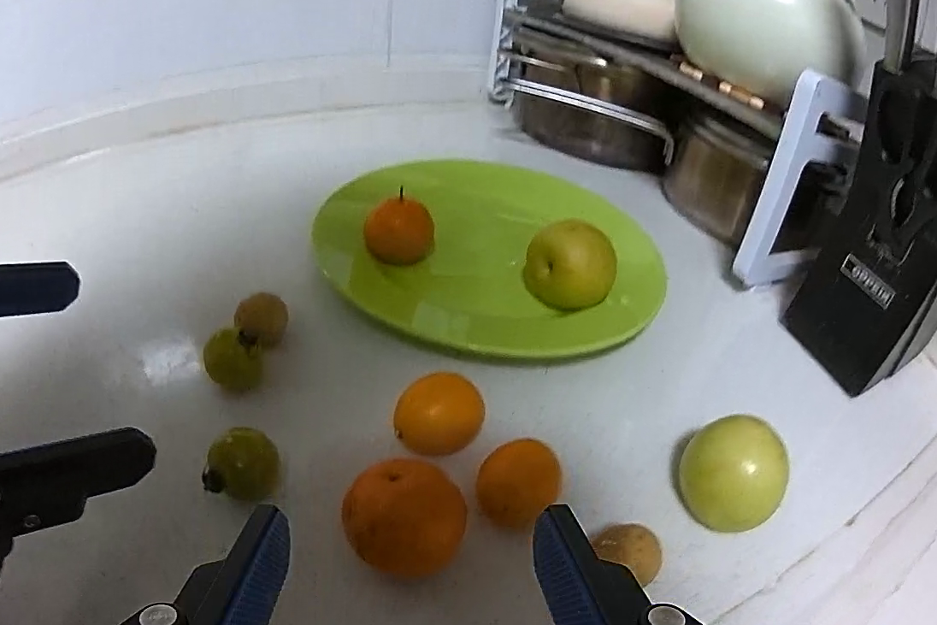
(1) To grasp the large orange at (401, 511), what opening width is needed? Roughly is fine.
Solution: About 4 cm.
(2) Which sits further from the lens, the large orange at (401, 511) or the pale green apple at (572, 261)?
Solution: The pale green apple.
(3) Let me know the depth of the green plate. Roughly is fine.
Solution: About 29 cm.
